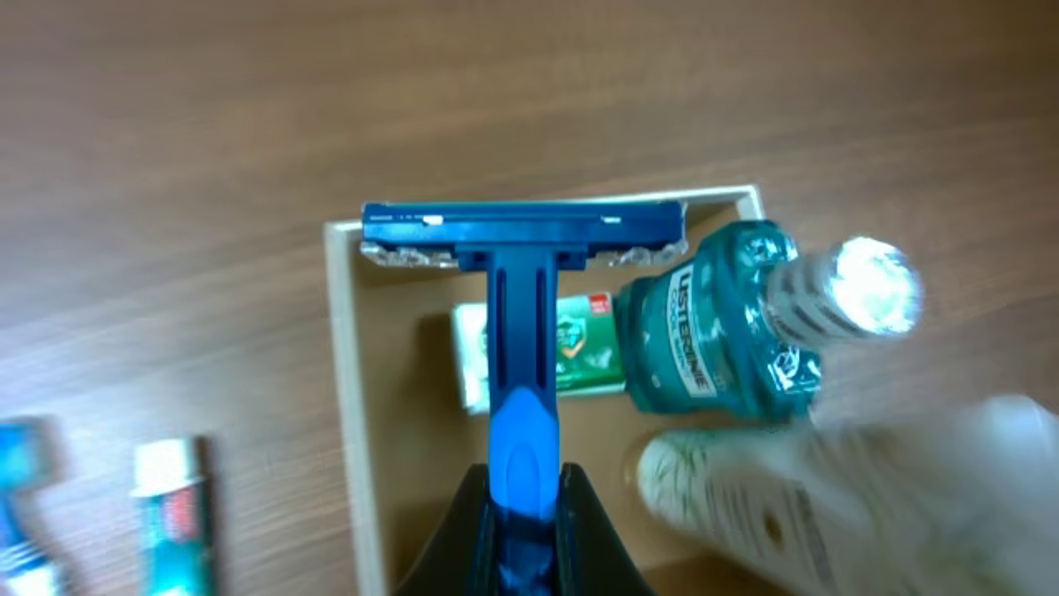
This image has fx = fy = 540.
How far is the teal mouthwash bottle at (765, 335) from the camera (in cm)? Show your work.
Actual span ≈ 7.5 cm
Endpoints: (759, 419), (774, 224)
Apparent span = √((774 - 759)² + (419 - 224)²) = 196 px
Distance = focal length · actual span / apparent span = 540 · 7.5 / 196 = 20.7 cm
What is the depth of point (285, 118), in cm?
31.4
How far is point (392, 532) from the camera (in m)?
0.28
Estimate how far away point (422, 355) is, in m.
0.30
